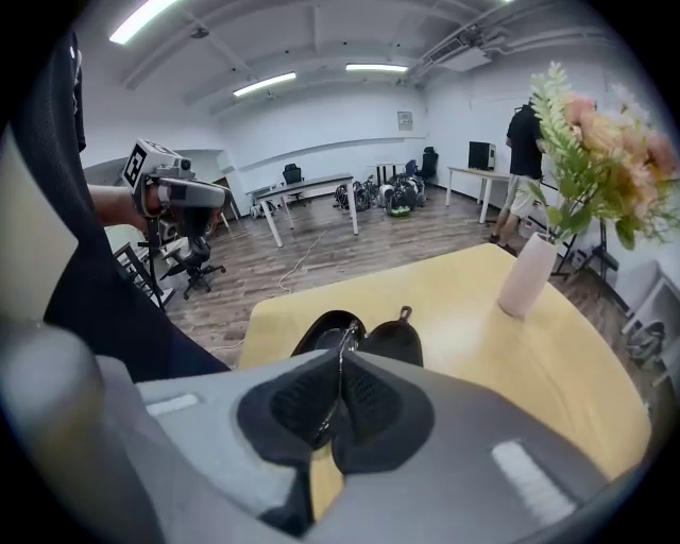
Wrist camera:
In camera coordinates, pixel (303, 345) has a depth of 17cm.
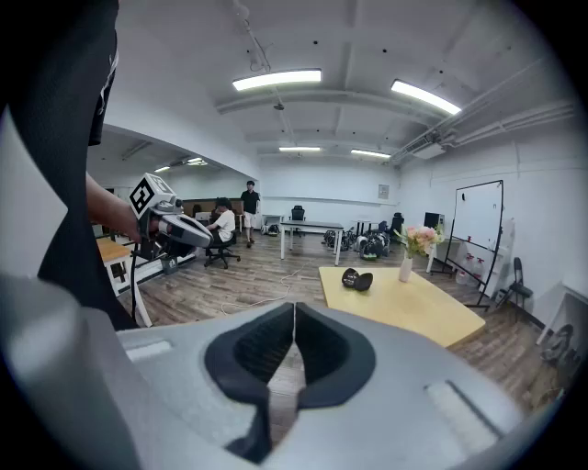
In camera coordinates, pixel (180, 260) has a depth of 216cm.
